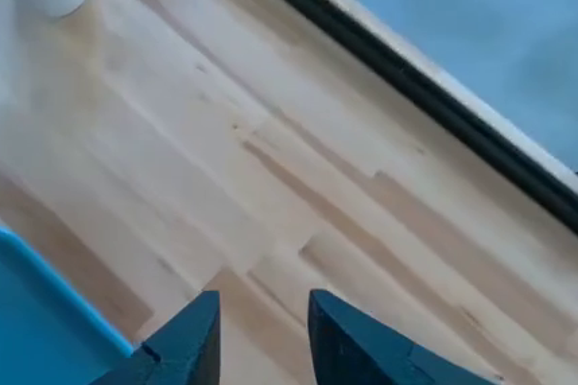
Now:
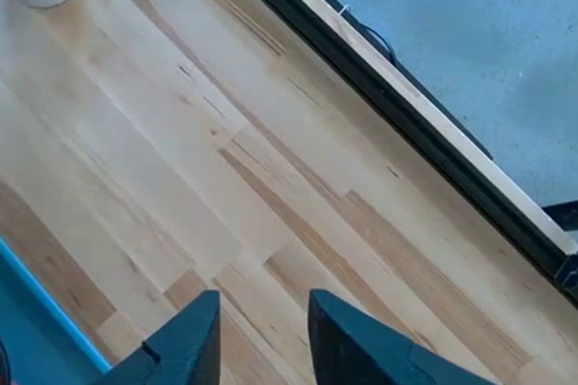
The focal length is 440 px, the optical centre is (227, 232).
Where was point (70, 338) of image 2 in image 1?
[111, 344]
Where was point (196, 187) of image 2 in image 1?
[223, 183]
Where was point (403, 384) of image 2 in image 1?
on the gripper
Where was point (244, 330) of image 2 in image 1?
[284, 320]
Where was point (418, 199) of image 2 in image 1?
[448, 175]
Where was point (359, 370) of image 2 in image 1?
on the gripper
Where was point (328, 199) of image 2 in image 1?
[357, 183]
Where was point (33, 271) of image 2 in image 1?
[67, 280]
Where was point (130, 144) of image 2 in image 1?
[153, 146]
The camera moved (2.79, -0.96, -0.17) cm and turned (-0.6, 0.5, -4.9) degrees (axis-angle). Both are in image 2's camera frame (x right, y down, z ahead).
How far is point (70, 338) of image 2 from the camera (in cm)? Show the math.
Match in image 1: (111, 344)
Lens distortion: small
With the camera's turn undone = (111, 344) rotated by (0.6, -0.5, 4.9) degrees = (98, 329)
Shift in x = 98 - 70 = 28 px
Pixels from centre = 98 - 227 = -129 px
Depth = (focal length * move right - pixels from centre * move ahead) / shift = (440 * 2.79 - (-129) * (-0.17)) / 28 = (1227.6 - 21.93) / 28 = 1205.67 / 28 = 43.1 cm
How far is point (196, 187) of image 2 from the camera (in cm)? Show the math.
Match in image 1: (223, 183)
Lens distortion: small
With the camera's turn undone = (223, 183) rotated by (0.6, -0.5, 4.9) degrees = (224, 178)
Shift in x = 224 - 196 = 28 px
Pixels from centre = 224 - 227 = -3 px
Depth = (focal length * move right - pixels from centre * move ahead) / shift = (440 * 2.79 - (-3) * (-0.17)) / 28 = (1227.6 - 0.51) / 28 = 1227.09 / 28 = 43.8 cm
